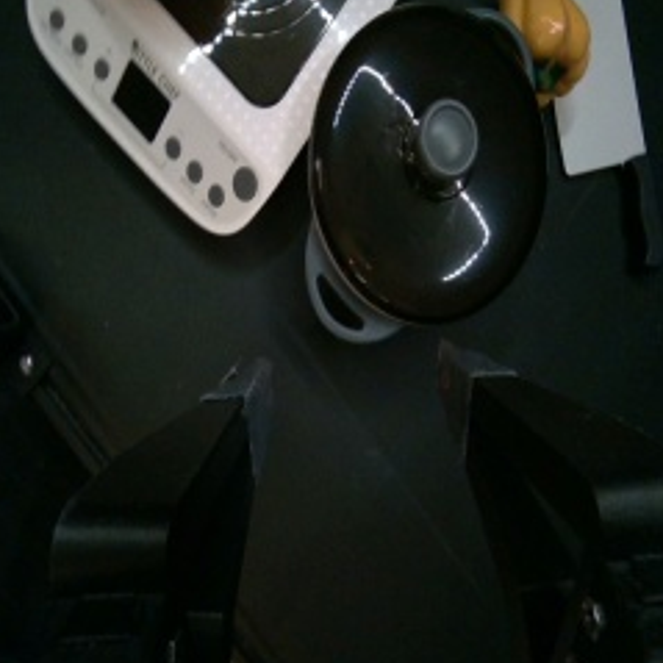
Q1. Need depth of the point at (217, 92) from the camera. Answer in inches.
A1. about 9.0 inches

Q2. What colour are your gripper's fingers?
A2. My gripper's fingers are mostly black.

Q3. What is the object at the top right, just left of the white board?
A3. It looks like a bell pepper.

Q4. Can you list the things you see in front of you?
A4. I see a lidded pot, a white appliance with buttons that looks like a portable cooktop, a yellow-orange pepper, a white board and a dark-handled knife, plus my gripper's fingers.

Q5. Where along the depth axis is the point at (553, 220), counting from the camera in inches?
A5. about 10.9 inches

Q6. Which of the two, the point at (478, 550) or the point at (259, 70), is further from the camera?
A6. the point at (478, 550)

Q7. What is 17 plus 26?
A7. It's 43.

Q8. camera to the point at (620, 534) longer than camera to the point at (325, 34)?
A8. nope

